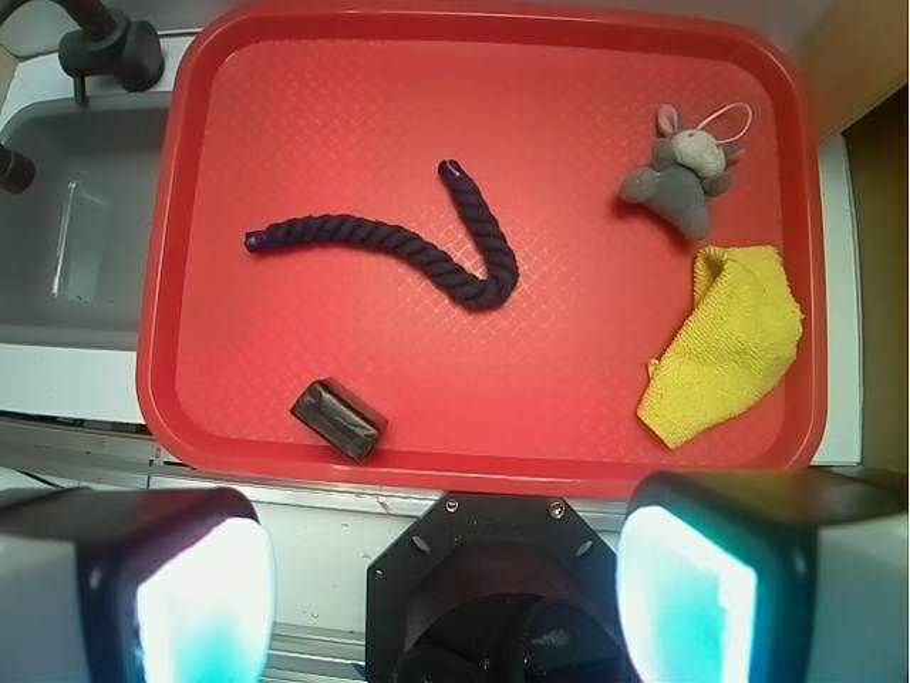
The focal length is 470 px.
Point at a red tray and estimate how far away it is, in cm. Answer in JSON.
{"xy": [212, 84], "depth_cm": 31.1}
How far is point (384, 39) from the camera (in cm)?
31.0
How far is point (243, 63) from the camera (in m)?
0.312
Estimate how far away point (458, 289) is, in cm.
28.5
